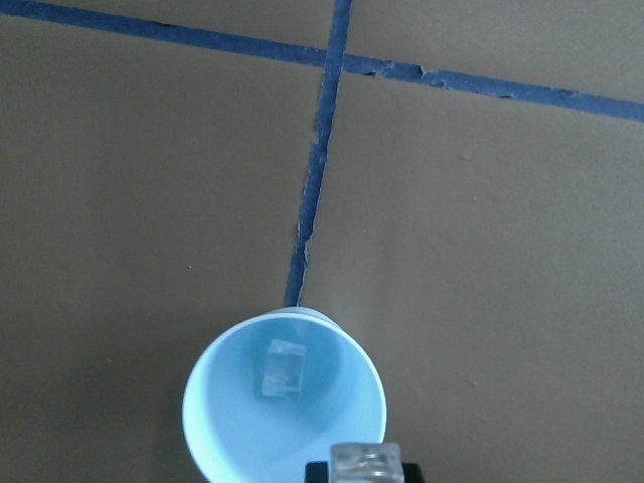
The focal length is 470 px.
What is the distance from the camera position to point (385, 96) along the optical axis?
0.841 ft

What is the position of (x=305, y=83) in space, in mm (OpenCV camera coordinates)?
(-10, -87, 256)

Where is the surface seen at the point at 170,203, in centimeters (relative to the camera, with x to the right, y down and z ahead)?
(-8.5, -2.0, 25.8)

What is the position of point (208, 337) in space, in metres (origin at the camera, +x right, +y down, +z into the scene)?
(-0.064, 0.054, 0.258)

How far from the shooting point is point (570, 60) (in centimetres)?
25.6

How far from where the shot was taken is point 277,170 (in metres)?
0.257

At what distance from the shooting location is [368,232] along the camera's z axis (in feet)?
0.844

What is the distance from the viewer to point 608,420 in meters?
0.258

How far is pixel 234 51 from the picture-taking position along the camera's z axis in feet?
0.841

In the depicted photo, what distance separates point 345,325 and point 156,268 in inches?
4.31

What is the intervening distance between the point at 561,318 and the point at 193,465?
220mm

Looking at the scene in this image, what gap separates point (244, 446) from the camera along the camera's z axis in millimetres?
205

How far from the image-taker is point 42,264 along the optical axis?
259mm

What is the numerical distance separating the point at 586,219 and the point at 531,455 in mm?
134

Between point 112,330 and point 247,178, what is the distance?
0.113m

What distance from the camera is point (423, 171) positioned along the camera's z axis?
257 mm

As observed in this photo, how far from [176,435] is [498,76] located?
10.49 inches

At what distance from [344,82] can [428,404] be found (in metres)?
0.184
